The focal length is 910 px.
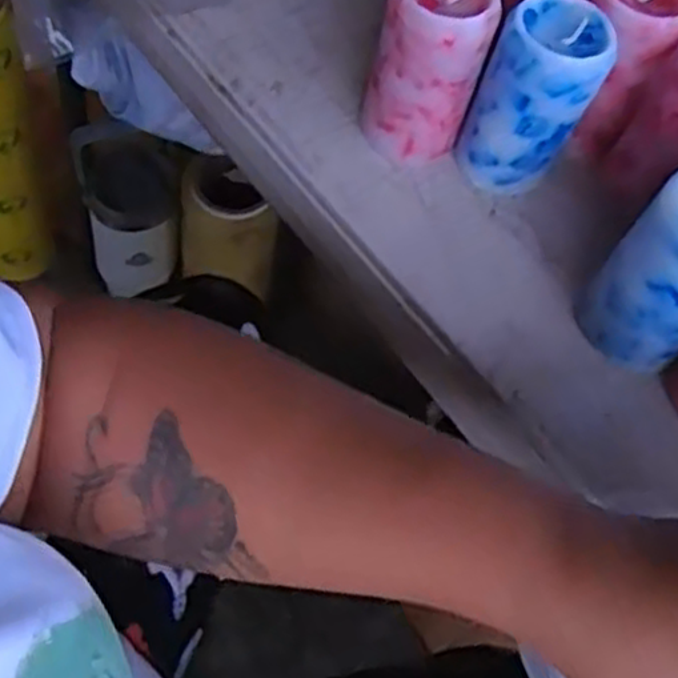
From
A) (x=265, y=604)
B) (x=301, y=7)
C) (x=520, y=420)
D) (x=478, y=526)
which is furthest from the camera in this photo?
(x=265, y=604)

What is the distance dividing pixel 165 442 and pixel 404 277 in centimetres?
16.3

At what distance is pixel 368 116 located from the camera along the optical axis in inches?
17.82

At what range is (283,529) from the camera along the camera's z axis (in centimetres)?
31.6

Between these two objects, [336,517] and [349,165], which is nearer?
[336,517]

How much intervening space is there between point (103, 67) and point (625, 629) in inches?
27.54

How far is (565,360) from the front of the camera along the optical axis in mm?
417

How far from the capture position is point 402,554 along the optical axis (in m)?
0.308

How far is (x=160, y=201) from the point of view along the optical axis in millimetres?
980

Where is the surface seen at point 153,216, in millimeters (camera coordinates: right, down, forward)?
(-207, -137, 991)

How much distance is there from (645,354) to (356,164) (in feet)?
0.533

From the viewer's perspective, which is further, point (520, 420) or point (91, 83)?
point (91, 83)

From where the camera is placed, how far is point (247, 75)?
1.555 feet

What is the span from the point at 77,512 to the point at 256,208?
65.7 cm

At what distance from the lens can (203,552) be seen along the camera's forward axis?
32.4cm

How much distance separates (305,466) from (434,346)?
0.141m

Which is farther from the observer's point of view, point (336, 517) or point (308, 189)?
point (308, 189)

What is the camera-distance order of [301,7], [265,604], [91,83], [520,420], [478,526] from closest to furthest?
[478,526] → [520,420] → [301,7] → [91,83] → [265,604]

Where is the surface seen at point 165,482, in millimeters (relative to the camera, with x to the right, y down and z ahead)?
(-58, 47, 313)

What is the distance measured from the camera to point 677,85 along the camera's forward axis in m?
0.395

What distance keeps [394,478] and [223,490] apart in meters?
0.057

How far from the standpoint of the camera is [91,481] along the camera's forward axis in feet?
1.046

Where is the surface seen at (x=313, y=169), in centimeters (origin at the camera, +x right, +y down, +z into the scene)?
(-1.3, -8.5, 44.8)
